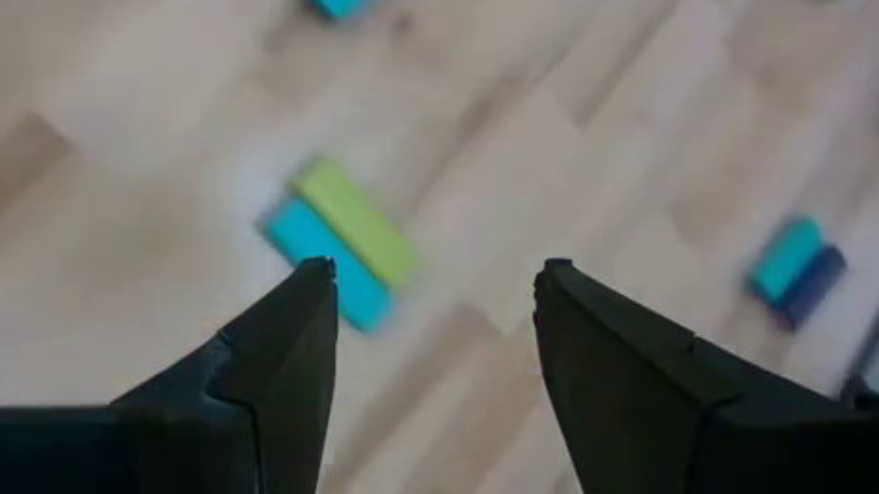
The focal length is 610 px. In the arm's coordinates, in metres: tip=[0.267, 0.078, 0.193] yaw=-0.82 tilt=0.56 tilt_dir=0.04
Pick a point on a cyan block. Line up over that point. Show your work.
Cyan block: at (306, 239)
Going straight down, the gripper lands at: (248, 241)
Offset right in the image ~ 0.025 m
Offset up in the image ~ 0.001 m
Image right, in the arm's axes = (cos(yaw), sin(yaw)) = (cos(-0.82), sin(-0.82)) = (0.682, -0.731)
Image up, in the arm's axes = (-sin(yaw), cos(yaw)) = (0.731, 0.682)
Move = offset right * image right + offset up * image up = 0.025 * (0.682, -0.731) + 0.001 * (0.731, 0.682) = (0.018, -0.018) m
Target = tip + move = (0.267, 0.078) + (0.018, -0.018) = (0.285, 0.060) m
Length of the move = sqrt(0.018**2 + (-0.018)**2) = 0.025 m
Lined up before the move (within 0.02 m)? 0.025 >= 0.02, so no
